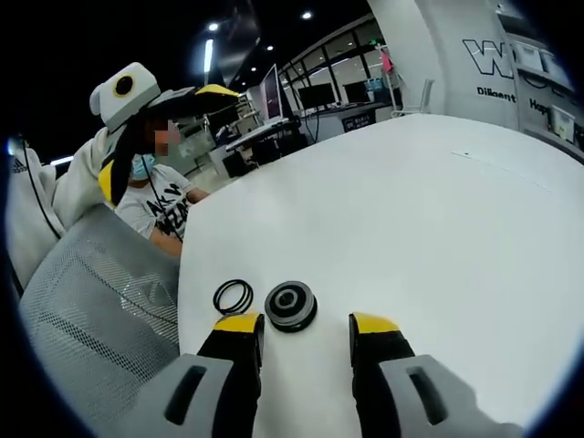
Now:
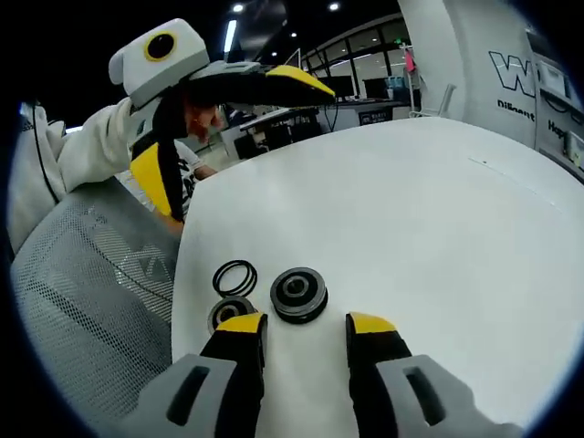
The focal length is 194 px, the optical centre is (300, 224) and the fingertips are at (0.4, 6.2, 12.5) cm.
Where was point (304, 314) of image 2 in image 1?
[296, 323]
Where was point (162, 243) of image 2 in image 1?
[162, 269]
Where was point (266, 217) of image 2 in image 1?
[258, 235]
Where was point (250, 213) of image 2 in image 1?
[243, 231]
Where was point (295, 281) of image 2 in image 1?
[285, 294]
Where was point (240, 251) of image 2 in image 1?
[236, 268]
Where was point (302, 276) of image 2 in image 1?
[292, 289]
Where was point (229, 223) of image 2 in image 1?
[223, 242]
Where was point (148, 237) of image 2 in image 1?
[147, 264]
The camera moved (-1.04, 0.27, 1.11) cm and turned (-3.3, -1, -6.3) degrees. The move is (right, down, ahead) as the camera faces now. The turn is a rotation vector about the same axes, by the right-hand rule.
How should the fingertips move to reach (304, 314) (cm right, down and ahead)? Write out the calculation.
In image 1: (296, 323)
Lens distortion: too large to triangulate
Estimated depth ≈ 12.0 cm
Right of the camera ≈ 0.2 cm
Down from the camera ≈ 6.0 cm
Offset = (right, down, depth) − fingertips = (0.2, 6.0, 12.0) − (0.4, 6.2, 12.5) = (-0.2, -0.2, -0.5) cm
Would closing now pinch that exact spot? yes
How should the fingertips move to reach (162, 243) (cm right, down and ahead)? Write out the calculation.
In image 1: (162, 269)
Lens distortion: too large to triangulate
Estimated depth ≈ 25.4 cm
Right of the camera ≈ -22.2 cm
Down from the camera ≈ 3.0 cm
Offset = (right, down, depth) − fingertips = (-22.2, 3.0, 25.4) − (0.4, 6.2, 12.5) = (-22.6, -3.2, 12.9) cm
Would closing now pinch that exact spot? no
